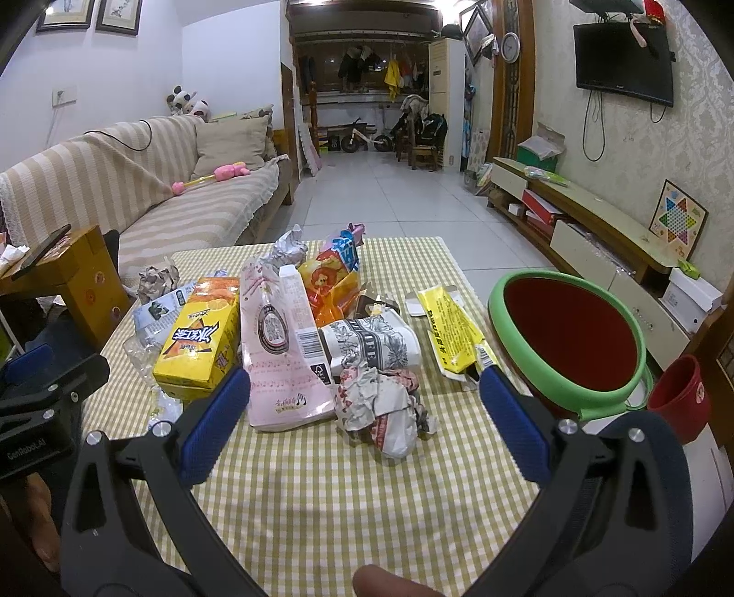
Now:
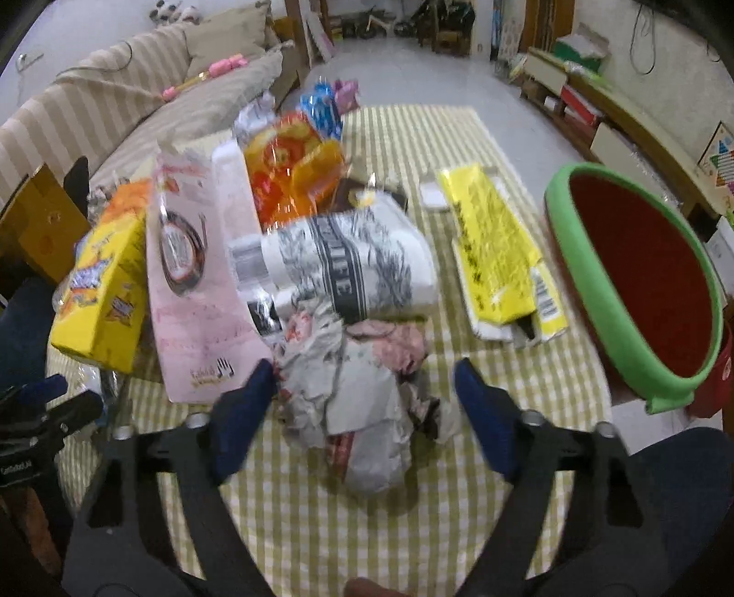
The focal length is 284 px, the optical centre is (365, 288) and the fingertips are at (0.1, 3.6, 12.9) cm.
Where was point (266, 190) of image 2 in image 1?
[313, 300]
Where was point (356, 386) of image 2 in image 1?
[388, 392]
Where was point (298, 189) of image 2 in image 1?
[333, 302]
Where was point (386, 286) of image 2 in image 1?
[394, 354]
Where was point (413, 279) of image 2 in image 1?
[408, 351]
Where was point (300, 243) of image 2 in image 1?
[346, 332]
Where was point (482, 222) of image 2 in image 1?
[444, 320]
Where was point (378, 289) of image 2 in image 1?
[389, 356]
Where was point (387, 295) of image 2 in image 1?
[394, 359]
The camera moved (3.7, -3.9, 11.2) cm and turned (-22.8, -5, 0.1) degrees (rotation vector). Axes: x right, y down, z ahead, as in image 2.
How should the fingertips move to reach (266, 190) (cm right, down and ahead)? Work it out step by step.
In image 1: (313, 300)
Lens distortion: too large to triangulate
Depth by eye ≈ 17.3 cm
Right of the camera ≈ -6.6 cm
Down from the camera ≈ -6.5 cm
Offset = (right, down, depth) − fingertips = (-6.6, -6.5, 17.3) − (0.1, 3.6, 12.9) = (-6.7, -10.1, 4.4) cm
If I closed now, would that point be between the fingertips? no
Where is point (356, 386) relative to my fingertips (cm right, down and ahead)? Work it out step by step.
In image 1: (388, 392)
Lens distortion: small
Corrected for the turn = (388, 392) rotated by (22.8, 5, -0.1) degrees = (411, 275)
Parallax in y = 275 − 386 = -111 px
Pixels from centre = 275 − 288 = -13 px
Depth = (focal length × move down − pixels from centre × move ahead) / parallax = (284 × (-3.9) − (-13) × 11.2) / (-111) = (-1107.6 − (-145.6)) / (-111) = -962 / (-111) = 8.7 cm
Right of the camera = (x − centre x) × depth / focal length = (356 − 365) × 8.7 / 284 = -0.3 cm
Down from the camera = (y − centre y) × depth / focal length = (386 − 288) × 8.7 / 284 = 3.0 cm
Offset = (right, down, depth) − fingertips = (-0.3, 3.0, 8.7) − (0.1, 3.6, 12.9) = (-0.4, -0.6, -4.2) cm
If I closed now, would that point be between the fingertips? maybe
